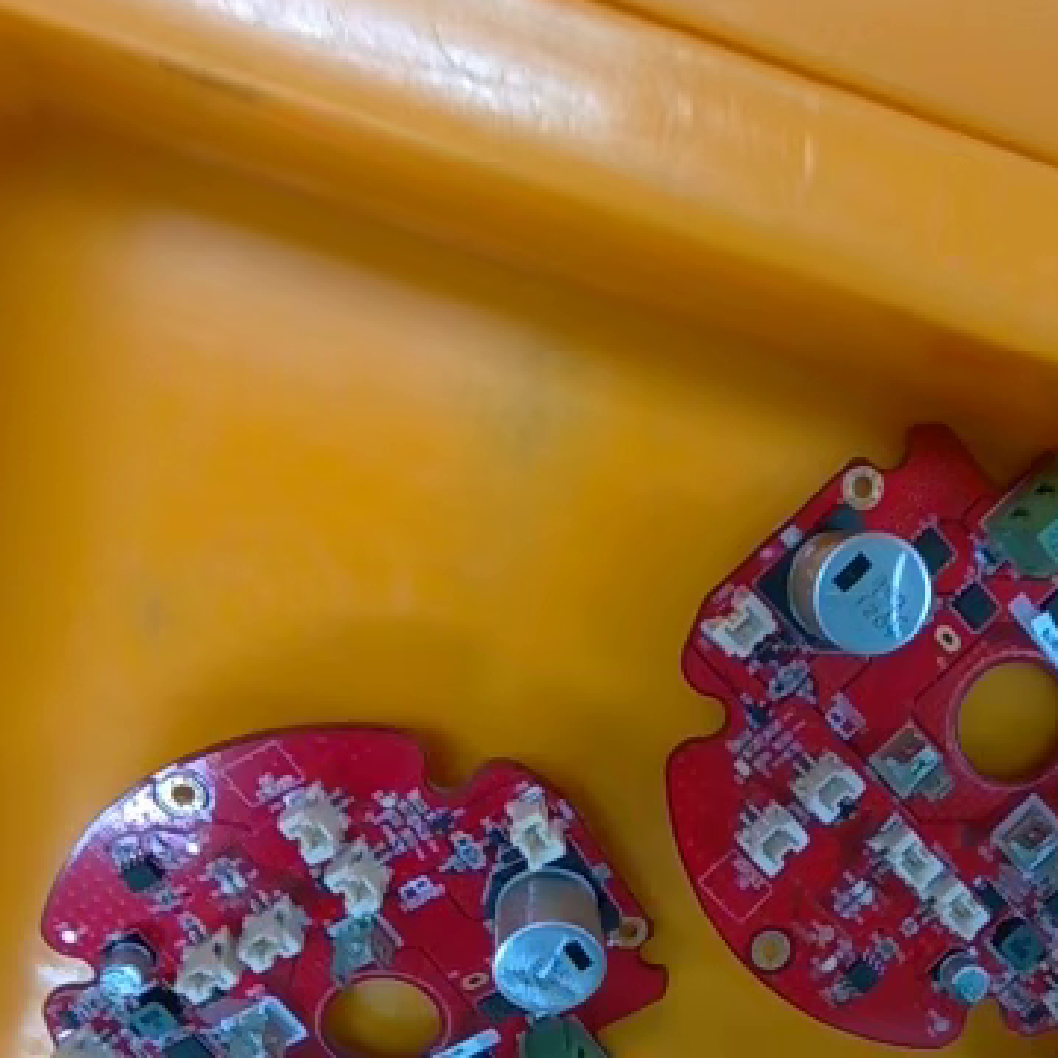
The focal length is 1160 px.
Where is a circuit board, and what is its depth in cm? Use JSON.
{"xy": [838, 835], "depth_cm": 17.2}
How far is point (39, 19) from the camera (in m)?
0.09
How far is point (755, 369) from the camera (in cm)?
16.1
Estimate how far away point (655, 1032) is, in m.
0.19
